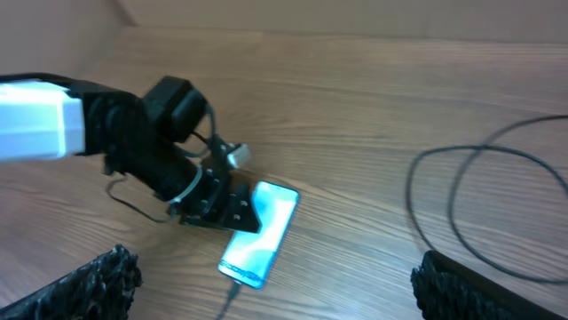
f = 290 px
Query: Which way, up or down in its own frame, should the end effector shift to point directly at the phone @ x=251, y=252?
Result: down
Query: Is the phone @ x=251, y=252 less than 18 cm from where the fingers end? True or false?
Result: false
